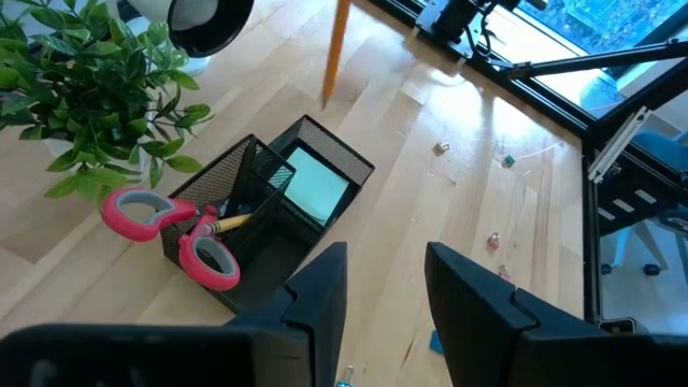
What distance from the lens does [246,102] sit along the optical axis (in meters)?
0.454

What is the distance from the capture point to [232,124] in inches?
16.93

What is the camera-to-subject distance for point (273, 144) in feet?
1.289

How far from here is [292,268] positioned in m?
0.365

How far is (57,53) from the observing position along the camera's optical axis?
252 millimetres

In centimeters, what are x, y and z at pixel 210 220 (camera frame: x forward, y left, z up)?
(26.8, 10.6, -1.8)

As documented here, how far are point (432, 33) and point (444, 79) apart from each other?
0.101 m

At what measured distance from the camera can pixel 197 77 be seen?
444 mm

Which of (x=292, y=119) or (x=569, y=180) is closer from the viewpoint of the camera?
(x=292, y=119)

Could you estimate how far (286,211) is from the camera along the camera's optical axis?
37.7cm

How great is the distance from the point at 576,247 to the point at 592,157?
253mm

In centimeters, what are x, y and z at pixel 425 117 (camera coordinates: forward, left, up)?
(57.3, -12.9, 13.2)

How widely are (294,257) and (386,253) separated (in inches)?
4.49

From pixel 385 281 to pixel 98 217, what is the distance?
298 millimetres

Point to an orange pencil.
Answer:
[334,48]

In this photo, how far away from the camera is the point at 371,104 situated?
540 millimetres

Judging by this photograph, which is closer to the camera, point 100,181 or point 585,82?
point 100,181

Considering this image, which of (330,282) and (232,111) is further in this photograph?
(232,111)
